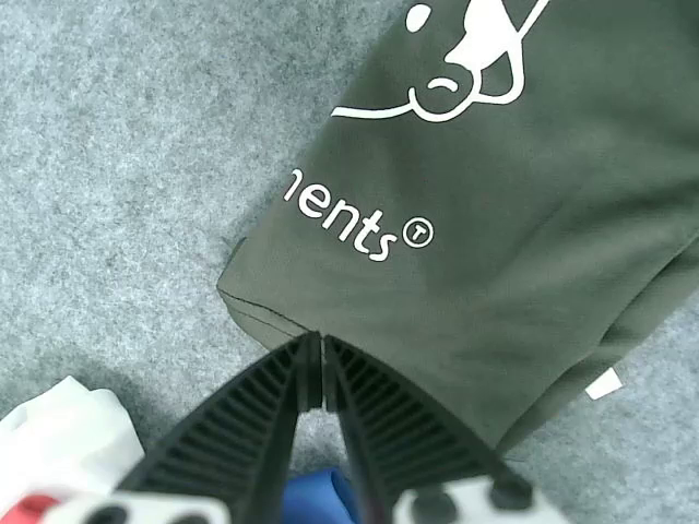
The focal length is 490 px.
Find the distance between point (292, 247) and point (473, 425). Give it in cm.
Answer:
Roughly 11.5 cm.
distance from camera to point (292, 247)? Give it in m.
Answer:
The depth is 0.207 m.
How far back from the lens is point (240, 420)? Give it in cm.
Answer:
Maybe 9.8 cm.
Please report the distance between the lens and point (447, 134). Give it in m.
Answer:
0.201 m from the camera.
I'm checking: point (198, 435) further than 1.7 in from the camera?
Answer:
Yes.
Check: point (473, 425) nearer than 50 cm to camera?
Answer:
Yes.
